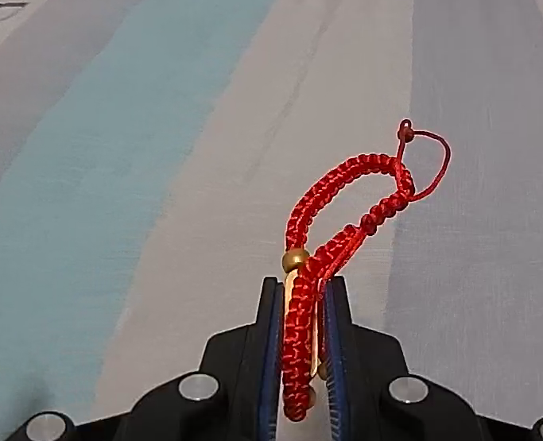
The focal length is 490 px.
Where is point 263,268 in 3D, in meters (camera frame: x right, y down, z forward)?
(-0.005, 0.028, 0.286)

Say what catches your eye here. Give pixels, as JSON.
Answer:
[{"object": "limp red braided cord bracelet", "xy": [359, 203]}]

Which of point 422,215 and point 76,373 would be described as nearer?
point 76,373

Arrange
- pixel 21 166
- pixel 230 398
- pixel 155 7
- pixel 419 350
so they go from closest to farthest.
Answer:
1. pixel 230 398
2. pixel 419 350
3. pixel 21 166
4. pixel 155 7

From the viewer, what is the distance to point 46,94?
0.40 metres

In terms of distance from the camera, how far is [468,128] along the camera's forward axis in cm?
34.1

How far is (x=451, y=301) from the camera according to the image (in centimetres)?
26.3

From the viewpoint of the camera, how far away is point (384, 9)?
446 mm

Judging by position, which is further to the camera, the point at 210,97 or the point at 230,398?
the point at 210,97

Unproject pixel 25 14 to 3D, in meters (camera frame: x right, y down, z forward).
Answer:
(-0.309, -0.245, 0.512)

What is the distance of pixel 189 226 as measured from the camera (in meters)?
0.31

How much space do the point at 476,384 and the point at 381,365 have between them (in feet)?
0.60

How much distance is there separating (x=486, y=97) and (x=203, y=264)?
0.26 metres

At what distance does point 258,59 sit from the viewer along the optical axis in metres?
0.41

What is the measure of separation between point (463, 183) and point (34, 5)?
21.11 inches

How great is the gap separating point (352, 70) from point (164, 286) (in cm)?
23.4

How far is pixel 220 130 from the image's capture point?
1.172 feet

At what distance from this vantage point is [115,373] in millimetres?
255
